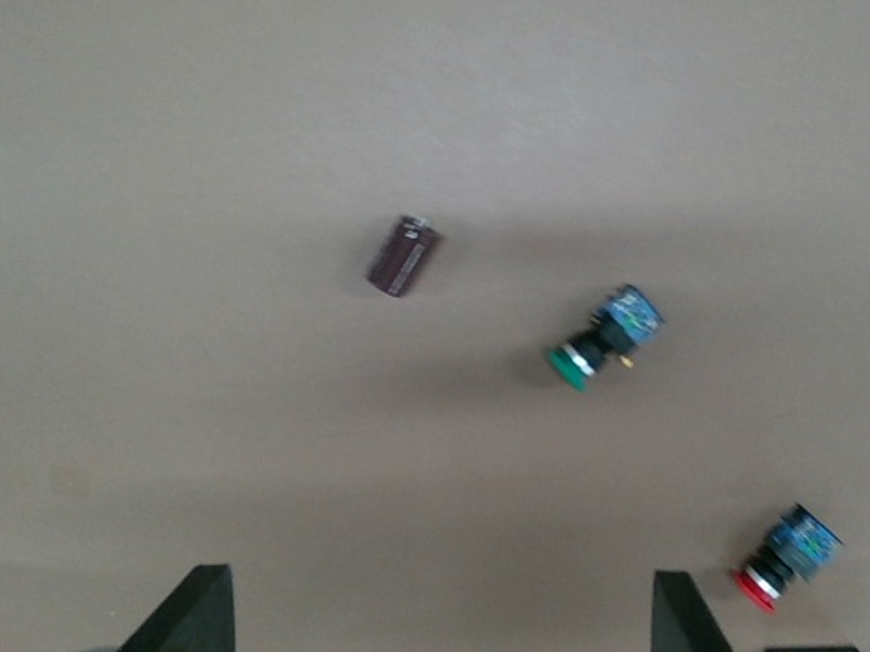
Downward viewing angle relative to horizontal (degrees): 76
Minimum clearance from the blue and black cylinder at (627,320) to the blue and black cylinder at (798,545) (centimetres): 17.5
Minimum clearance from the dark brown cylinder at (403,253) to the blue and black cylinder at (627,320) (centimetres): 10.5
